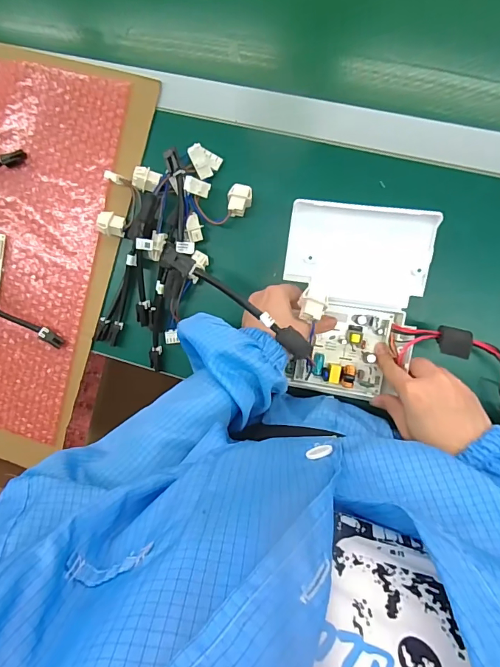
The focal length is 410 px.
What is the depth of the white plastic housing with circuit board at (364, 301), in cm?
40.6
